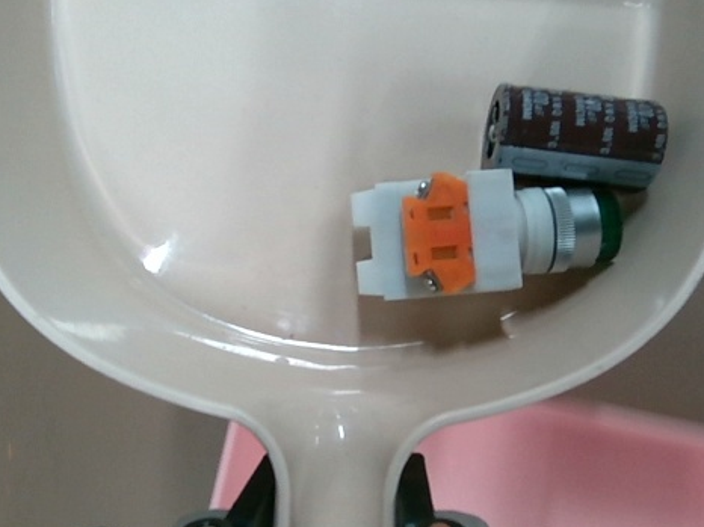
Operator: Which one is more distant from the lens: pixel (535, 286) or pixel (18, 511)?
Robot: pixel (18, 511)
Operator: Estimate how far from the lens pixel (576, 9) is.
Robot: about 21.4 cm
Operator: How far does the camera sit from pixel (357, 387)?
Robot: about 16.9 cm
